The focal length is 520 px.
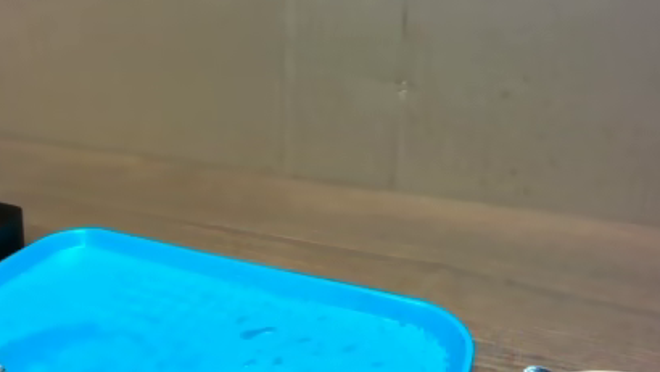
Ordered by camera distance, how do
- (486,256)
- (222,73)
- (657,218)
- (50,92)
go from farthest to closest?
(50,92)
(222,73)
(657,218)
(486,256)

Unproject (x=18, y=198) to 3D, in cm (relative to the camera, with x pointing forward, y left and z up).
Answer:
(62.5, 40.1, -1.6)

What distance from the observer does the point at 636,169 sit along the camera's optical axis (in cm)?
57.2

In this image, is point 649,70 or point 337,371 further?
point 649,70

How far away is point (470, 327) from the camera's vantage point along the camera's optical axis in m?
0.414

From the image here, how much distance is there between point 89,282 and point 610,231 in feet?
1.694

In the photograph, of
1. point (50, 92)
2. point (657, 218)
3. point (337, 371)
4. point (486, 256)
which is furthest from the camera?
point (50, 92)

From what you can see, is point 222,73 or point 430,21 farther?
point 222,73

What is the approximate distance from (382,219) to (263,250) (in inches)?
5.59

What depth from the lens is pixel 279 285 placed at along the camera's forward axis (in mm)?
445

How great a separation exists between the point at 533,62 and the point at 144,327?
1.505ft

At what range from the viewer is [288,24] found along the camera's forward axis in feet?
2.090

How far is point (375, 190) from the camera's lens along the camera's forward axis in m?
0.660

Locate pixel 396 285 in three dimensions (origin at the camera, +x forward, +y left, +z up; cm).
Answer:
(46.5, -5.7, -8.7)

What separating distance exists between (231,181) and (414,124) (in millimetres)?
244

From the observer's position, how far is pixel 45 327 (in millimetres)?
388

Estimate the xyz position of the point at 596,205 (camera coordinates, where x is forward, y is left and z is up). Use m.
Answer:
(0.596, -0.281, -0.021)

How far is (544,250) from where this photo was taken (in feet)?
1.736

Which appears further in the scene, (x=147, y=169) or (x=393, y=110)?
(x=147, y=169)

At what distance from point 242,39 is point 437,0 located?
0.240m

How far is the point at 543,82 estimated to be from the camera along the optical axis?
1.872 feet

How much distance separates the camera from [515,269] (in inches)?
19.42

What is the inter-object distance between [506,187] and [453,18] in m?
0.196
